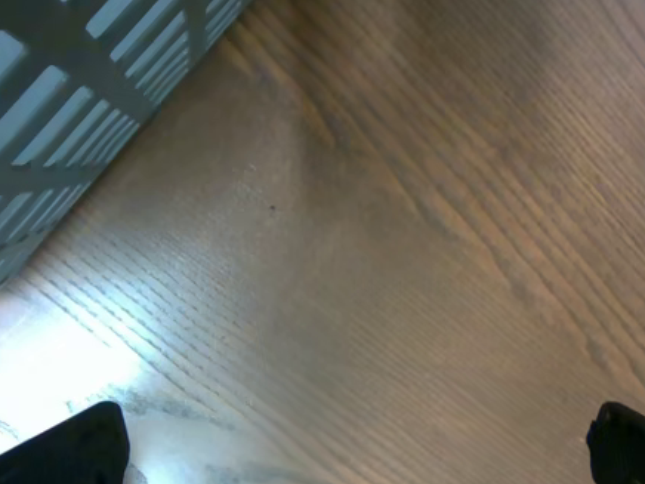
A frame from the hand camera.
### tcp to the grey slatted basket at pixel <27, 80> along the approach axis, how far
About 48 millimeters, forward only.

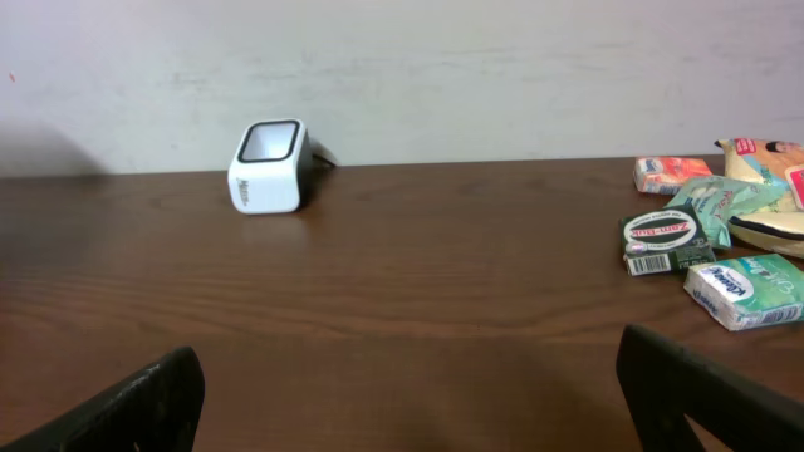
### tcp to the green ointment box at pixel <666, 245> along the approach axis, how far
About 239 millimeters, forward only.

